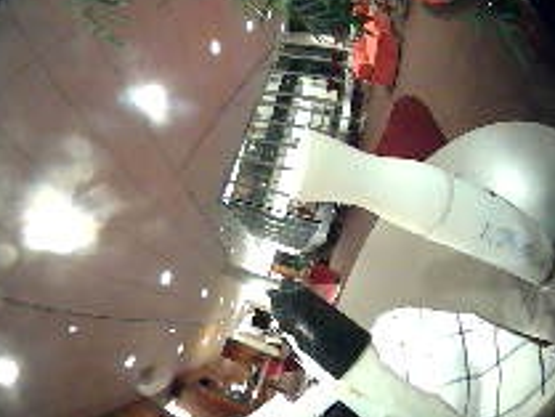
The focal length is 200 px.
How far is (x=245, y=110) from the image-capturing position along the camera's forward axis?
15.685 feet

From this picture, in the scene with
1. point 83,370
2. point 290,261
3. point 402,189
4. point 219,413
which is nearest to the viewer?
point 402,189

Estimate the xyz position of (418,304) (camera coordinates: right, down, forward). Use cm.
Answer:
(25.2, 15.6, 29.6)

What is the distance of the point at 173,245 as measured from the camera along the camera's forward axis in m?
3.239

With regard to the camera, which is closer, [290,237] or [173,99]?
[173,99]

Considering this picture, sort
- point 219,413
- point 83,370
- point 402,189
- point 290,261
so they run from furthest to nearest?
point 290,261, point 219,413, point 83,370, point 402,189

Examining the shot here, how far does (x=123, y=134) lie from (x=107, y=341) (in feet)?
9.673

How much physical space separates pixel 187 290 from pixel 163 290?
2.671 feet

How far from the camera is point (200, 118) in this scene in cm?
323.1

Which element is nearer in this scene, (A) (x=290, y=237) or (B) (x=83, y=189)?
(B) (x=83, y=189)

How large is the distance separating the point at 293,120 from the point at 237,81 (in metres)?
1.992

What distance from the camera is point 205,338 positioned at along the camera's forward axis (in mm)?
5067

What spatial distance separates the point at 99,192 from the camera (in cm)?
172.0

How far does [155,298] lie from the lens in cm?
291.5

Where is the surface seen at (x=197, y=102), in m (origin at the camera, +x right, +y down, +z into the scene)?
(-1.270, -1.834, 3.049)

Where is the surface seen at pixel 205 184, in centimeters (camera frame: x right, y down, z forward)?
(-141.2, -50.0, 387.2)

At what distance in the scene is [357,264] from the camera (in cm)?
69.0

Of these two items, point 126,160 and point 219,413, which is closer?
point 126,160

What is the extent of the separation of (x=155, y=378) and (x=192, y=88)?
19.413 ft

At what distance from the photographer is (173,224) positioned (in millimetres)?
3142

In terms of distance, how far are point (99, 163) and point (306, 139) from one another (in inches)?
98.05

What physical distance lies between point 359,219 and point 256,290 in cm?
398.5

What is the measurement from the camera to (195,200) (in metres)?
3.622
